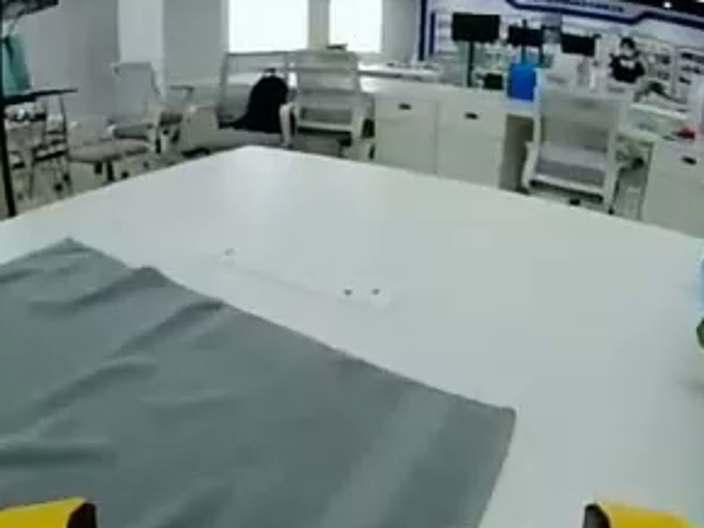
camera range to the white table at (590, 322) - 0.58 m
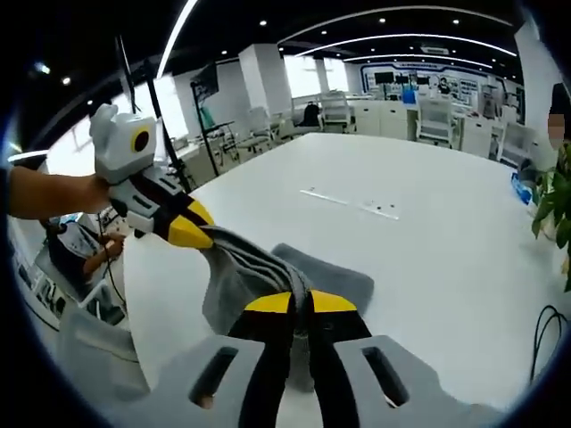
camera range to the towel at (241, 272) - 0.16 m
